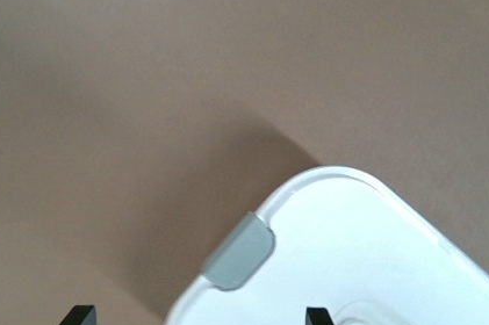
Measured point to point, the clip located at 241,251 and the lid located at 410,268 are 14 cm apart.
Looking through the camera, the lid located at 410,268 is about 37 cm away.
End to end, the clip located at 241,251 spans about 6 cm.
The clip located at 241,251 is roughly 3 cm across.
